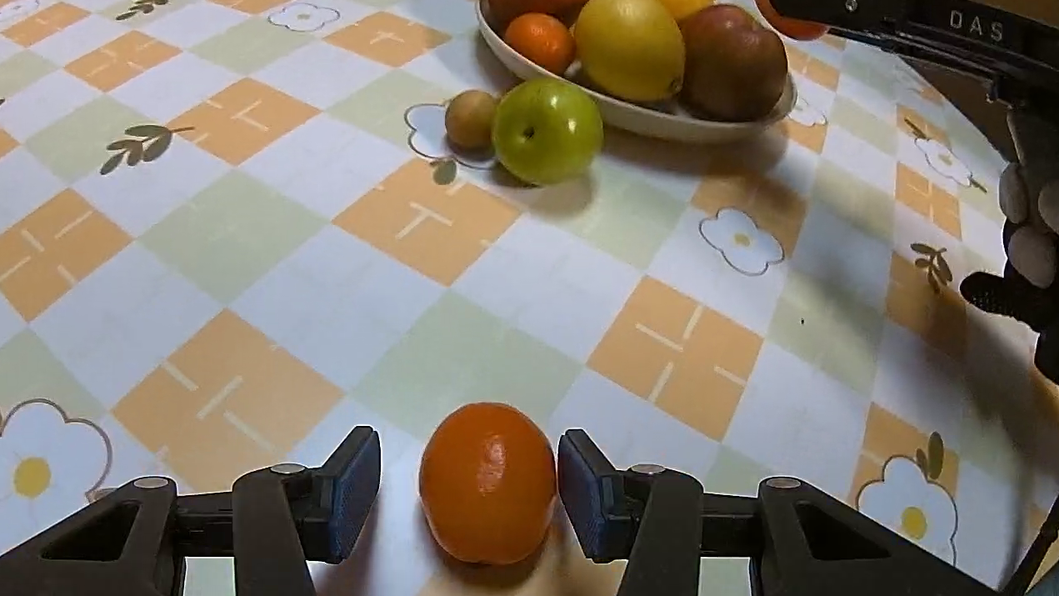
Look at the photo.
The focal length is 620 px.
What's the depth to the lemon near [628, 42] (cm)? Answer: Approximately 27.5 cm.
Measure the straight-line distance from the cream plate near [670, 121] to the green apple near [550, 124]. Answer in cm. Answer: It's about 7.1 cm.
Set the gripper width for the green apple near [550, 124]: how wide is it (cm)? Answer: Looks like 4.5 cm.
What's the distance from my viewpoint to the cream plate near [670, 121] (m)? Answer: About 0.265 m from the camera.
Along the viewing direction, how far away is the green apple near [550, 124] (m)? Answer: 0.232 m.
